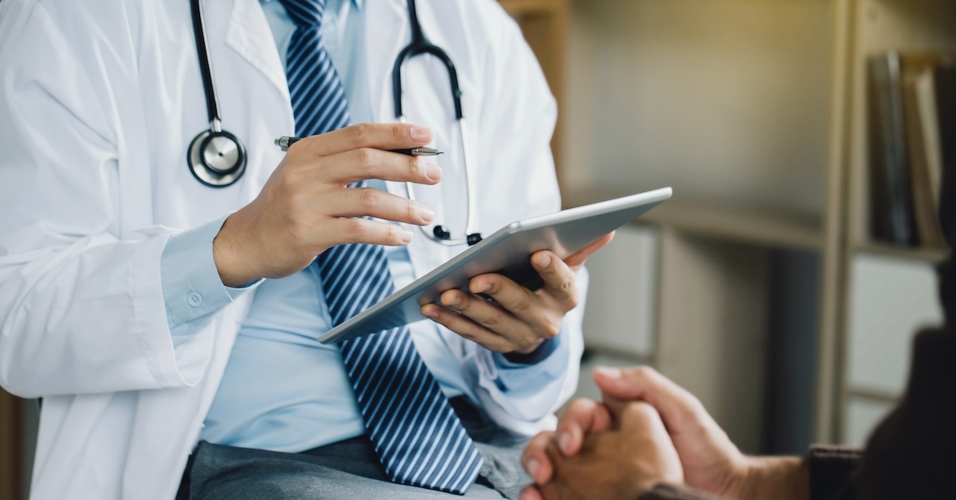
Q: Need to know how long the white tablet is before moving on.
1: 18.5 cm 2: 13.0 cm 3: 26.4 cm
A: 3
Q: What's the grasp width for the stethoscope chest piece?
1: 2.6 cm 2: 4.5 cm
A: 2
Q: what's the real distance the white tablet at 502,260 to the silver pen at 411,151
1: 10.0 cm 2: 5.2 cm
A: 1
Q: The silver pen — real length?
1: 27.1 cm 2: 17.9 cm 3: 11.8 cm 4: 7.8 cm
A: 3
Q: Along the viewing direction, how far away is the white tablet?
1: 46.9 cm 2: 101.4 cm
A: 2
